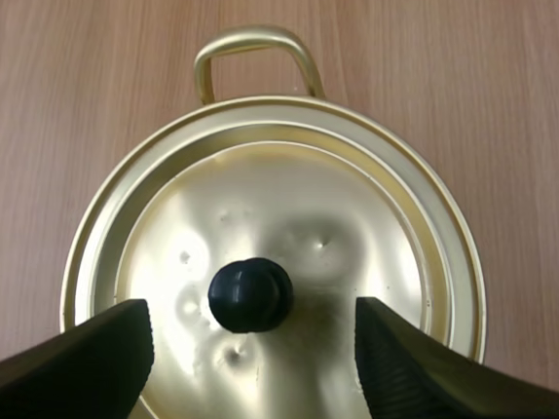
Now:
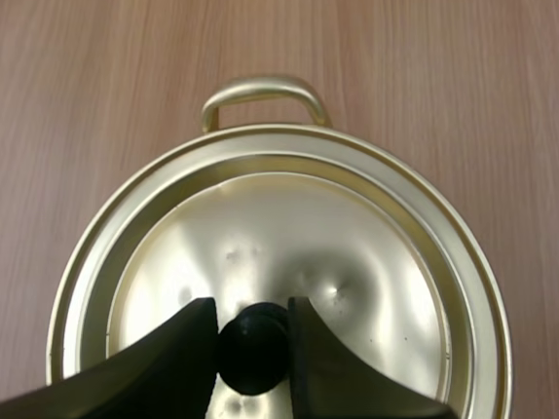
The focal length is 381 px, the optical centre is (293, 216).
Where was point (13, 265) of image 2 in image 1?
[29, 229]
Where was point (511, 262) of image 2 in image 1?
[508, 211]
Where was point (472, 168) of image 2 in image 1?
[470, 121]
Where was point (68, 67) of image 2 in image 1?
[73, 37]
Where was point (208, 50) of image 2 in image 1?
[209, 15]
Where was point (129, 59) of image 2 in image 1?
[131, 27]
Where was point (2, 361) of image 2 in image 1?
[23, 317]
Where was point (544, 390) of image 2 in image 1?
[539, 331]
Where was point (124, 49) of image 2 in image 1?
[126, 17]
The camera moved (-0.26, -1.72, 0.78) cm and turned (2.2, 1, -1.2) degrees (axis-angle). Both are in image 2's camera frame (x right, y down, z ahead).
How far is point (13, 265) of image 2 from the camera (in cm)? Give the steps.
In image 1: (29, 229)
Lens distortion: small
Corrected for the turn = (29, 229) rotated by (-2.2, -1, 1.2) degrees = (18, 238)
Parallax in y = 238 − 265 = -27 px
Pixels from centre = 238 − 216 = 22 px
Depth = (focal length × move down − pixels from centre × move ahead) / parallax = (381 × (-1.72) − 22 × 0.78) / (-27) = (-655.32 − 17.16) / (-27) = -672.48 / (-27) = 24.9 cm
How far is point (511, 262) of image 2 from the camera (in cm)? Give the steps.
In image 1: (508, 211)
Lens distortion: small
Corrected for the turn = (508, 211) rotated by (-2.2, -1, 1.2) degrees = (499, 230)
Parallax in y = 230 − 262 = -32 px
Pixels from centre = 230 − 216 = 14 px
Depth = (focal length × move down − pixels from centre × move ahead) / parallax = (381 × (-1.72) − 14 × 0.78) / (-32) = (-655.32 − 10.92) / (-32) = -666.24 / (-32) = 20.8 cm
